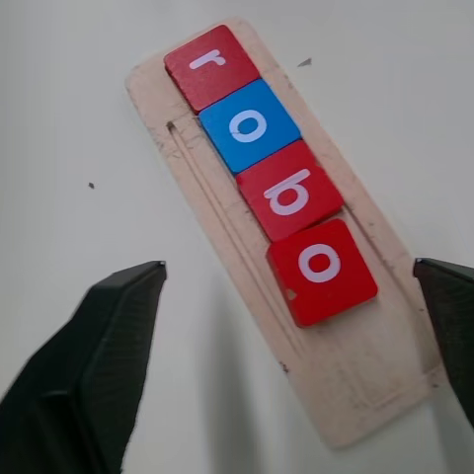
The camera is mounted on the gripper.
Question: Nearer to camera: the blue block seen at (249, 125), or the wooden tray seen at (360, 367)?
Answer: the wooden tray

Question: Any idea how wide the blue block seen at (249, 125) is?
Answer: about 1.2 in

